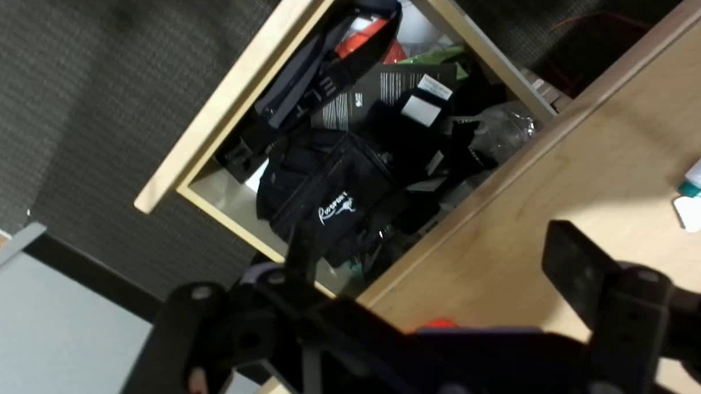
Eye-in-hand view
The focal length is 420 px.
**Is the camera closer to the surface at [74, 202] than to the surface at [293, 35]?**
No.

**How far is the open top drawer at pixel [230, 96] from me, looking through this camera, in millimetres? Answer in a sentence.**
It's roughly 392 mm from the lens.

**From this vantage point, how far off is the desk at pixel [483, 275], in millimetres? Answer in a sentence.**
It's about 346 mm away.

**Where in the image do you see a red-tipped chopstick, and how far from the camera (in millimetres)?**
The camera can't see the red-tipped chopstick from here.

